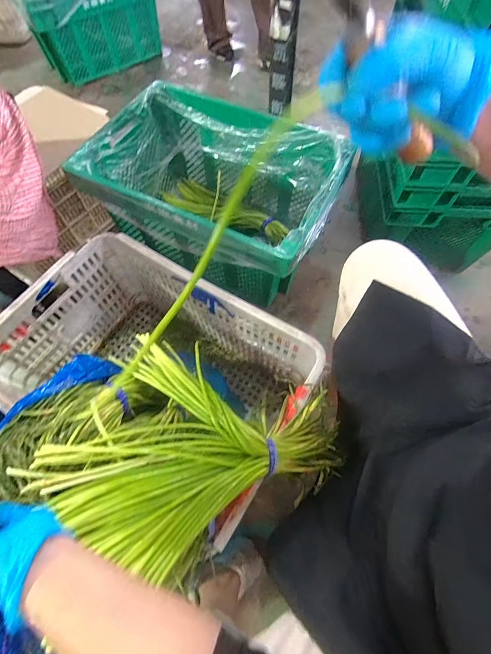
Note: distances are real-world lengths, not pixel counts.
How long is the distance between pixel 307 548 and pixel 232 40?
2.117 m

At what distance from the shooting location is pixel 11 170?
0.639 m

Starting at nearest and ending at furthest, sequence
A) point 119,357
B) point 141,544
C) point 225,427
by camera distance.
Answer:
point 141,544 → point 225,427 → point 119,357

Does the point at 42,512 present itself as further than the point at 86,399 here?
No

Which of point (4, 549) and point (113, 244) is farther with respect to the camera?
point (113, 244)

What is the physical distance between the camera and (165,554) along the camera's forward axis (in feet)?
1.353

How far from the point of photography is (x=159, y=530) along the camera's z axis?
16.78 inches

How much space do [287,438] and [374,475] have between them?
135 mm

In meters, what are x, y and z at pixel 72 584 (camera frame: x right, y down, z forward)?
(-0.138, 0.206, 0.253)

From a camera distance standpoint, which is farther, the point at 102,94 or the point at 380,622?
the point at 102,94

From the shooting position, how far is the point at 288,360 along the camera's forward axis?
755mm

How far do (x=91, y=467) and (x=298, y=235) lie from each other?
1.773 ft

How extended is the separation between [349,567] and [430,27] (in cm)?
54.5

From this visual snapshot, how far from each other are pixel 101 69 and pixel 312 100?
0.909 meters

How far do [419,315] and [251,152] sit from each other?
664mm

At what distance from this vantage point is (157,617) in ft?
0.795

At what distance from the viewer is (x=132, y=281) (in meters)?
0.907

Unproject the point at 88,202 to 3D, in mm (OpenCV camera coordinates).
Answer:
(-483, -383, 973)

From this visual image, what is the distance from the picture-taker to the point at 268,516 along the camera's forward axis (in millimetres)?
781

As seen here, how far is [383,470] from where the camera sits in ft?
1.461

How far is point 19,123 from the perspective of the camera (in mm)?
645

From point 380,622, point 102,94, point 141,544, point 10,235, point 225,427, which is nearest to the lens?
point 380,622

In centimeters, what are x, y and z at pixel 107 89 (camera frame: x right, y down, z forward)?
(-58.0, -100.3, 133.3)
